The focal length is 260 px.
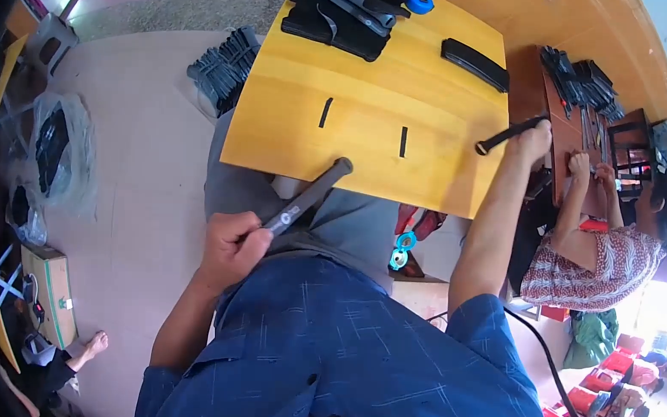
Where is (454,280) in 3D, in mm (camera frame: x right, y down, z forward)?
(185, 115, 368)

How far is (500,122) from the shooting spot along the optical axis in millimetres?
524

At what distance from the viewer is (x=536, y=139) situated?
1.146 feet

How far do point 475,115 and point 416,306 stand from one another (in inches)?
22.62

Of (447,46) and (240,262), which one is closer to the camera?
(240,262)

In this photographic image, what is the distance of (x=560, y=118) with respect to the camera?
1.782ft

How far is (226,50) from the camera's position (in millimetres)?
727

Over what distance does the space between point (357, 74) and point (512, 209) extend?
37.5 cm

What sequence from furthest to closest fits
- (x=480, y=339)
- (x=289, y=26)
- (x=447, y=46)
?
(x=447, y=46) → (x=289, y=26) → (x=480, y=339)

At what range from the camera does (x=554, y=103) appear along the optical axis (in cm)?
54.6

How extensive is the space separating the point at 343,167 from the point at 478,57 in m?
0.45

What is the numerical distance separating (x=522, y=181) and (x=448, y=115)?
219 millimetres

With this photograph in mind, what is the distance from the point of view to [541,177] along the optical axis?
1007mm

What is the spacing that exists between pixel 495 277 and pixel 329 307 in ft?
0.82

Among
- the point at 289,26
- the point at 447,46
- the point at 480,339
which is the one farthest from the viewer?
the point at 447,46

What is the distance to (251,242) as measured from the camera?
0.28 metres

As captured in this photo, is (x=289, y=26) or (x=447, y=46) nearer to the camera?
(x=289, y=26)

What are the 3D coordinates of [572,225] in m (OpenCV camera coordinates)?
(0.599, 0.049, 0.462)

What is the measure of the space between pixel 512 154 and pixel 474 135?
157 millimetres

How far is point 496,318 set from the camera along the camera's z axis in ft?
0.87

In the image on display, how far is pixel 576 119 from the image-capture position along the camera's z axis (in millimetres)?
571

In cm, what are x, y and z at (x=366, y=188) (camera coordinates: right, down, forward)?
(5.8, -3.6, 46.0)
